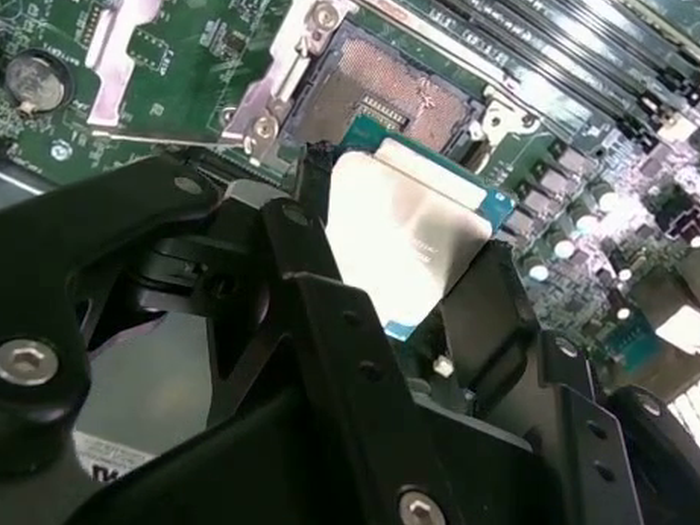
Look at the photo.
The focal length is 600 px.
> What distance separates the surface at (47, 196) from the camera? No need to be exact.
9 cm
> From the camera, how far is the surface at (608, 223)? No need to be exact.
24 cm
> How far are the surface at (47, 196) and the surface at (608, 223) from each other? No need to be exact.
22 cm
